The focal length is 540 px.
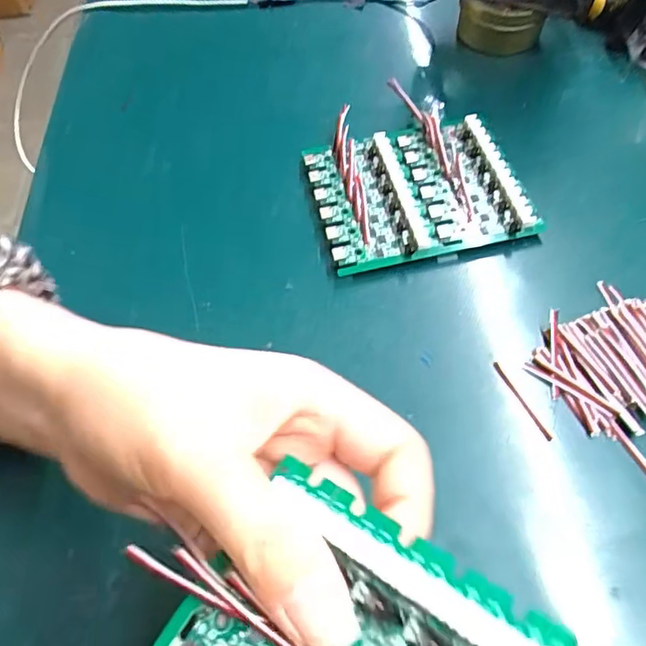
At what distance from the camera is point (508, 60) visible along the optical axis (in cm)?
40.2

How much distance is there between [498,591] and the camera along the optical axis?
137mm

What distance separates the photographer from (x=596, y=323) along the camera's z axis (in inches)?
10.78

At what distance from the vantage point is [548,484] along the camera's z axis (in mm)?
246

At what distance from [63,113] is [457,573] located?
632mm

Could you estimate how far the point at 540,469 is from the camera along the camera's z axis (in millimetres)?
250

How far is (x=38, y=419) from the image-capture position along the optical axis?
178mm

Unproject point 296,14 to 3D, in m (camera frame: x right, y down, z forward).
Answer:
(-0.022, -0.260, 0.453)

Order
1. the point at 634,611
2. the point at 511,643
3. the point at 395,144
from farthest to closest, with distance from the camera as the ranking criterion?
the point at 395,144
the point at 634,611
the point at 511,643

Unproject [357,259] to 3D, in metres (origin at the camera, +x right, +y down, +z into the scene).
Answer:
(0.020, -0.037, 0.309)

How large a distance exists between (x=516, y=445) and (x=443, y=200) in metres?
0.151

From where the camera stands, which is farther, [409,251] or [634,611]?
[409,251]

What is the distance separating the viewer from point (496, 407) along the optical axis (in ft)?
0.873

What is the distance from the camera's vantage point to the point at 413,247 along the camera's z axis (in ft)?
0.994

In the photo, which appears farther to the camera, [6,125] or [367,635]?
[6,125]

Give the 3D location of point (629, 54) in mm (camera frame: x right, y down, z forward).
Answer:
(225, -197, 394)

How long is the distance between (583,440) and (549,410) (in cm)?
2.0

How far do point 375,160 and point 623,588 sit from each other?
0.857ft

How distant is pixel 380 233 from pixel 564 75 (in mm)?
202

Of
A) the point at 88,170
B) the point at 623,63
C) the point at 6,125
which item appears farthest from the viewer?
the point at 6,125

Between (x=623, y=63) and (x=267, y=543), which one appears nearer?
(x=267, y=543)

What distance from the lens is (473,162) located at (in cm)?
33.7

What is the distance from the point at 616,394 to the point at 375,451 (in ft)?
0.497
